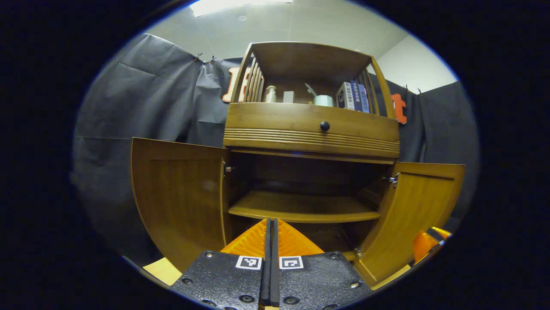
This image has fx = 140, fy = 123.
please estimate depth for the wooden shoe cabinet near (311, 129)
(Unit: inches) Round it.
13 inches.
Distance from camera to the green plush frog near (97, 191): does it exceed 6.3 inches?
I don't see any green plush frog in this image.
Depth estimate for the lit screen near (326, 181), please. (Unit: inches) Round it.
I can't spot any lit screen.
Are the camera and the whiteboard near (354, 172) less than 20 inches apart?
This image doesn't seem to have a whiteboard in it.
